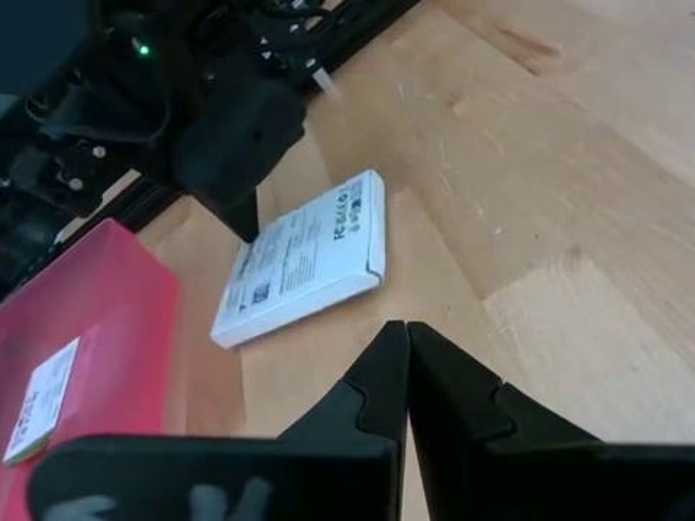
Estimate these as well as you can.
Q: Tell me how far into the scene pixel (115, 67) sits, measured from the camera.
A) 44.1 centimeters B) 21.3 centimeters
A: B
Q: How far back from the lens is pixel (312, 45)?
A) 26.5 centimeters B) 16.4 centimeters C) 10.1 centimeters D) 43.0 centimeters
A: D
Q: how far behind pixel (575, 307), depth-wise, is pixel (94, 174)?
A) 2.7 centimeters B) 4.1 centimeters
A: B
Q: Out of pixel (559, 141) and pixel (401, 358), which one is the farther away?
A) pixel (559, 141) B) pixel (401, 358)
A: A
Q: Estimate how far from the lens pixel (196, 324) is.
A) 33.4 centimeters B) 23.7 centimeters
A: A
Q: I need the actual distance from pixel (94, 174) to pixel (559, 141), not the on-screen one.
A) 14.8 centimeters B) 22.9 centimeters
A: B
